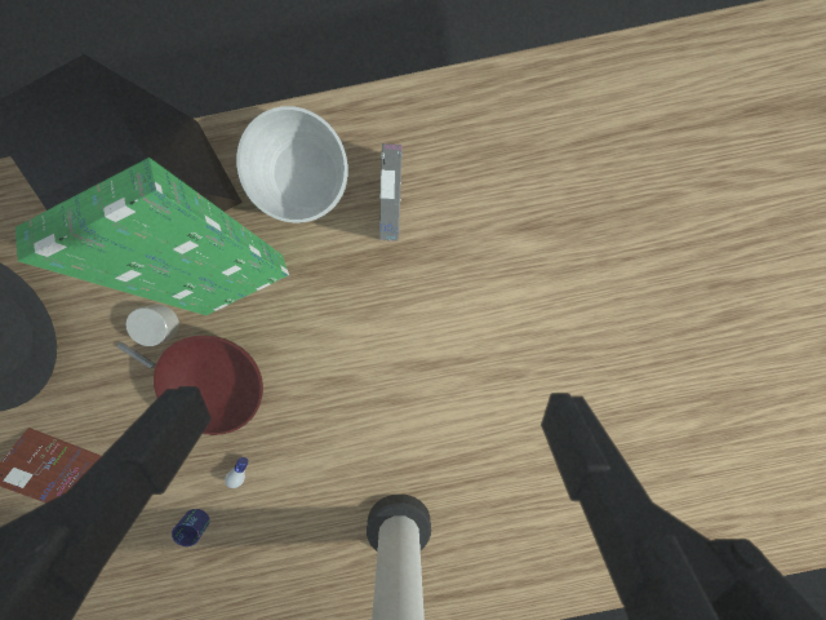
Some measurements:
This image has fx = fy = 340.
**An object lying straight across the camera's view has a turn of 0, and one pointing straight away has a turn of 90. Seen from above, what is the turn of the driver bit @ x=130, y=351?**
About 39 deg

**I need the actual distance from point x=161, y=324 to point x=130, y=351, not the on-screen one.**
About 2.7 in

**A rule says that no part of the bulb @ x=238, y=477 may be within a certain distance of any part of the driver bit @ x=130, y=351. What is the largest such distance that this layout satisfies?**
About 6.2 in

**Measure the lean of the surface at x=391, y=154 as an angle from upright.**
About 90 deg

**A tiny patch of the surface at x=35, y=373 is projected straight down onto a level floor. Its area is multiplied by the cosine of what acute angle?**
About 20 deg

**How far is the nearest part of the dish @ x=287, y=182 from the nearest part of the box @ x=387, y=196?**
About 1.4 in

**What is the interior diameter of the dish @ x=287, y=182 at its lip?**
About 4.1 in

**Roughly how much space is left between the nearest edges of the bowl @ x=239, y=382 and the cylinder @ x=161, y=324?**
About 0.6 in

